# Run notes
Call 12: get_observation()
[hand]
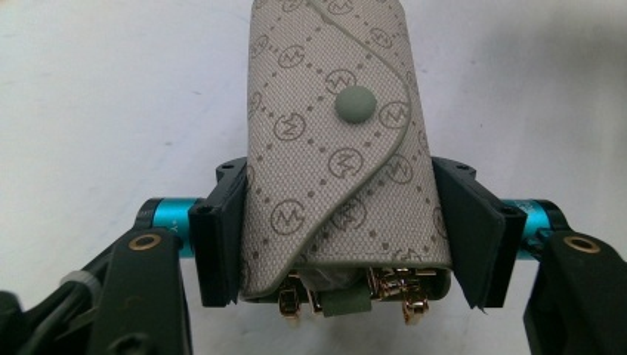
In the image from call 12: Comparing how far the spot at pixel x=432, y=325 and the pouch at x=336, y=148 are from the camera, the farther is the spot at pixel x=432, y=325.
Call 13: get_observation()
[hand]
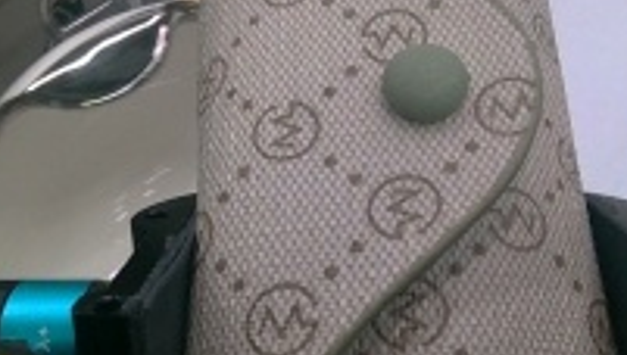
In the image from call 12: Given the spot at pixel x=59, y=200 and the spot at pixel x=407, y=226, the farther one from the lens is the spot at pixel x=59, y=200.
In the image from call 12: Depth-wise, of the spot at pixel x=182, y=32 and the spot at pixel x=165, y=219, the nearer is the spot at pixel x=165, y=219.
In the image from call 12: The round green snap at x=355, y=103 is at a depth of 68 millimeters.
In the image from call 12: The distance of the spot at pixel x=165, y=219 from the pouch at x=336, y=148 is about 45 millimeters.
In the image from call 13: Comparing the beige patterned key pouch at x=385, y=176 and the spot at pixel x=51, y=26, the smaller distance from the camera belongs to the beige patterned key pouch at x=385, y=176.
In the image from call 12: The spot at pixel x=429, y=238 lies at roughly 66 millimeters from the camera.
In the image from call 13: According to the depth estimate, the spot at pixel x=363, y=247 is 70 millimeters from the camera.
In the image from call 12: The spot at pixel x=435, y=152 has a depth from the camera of 167 millimeters.
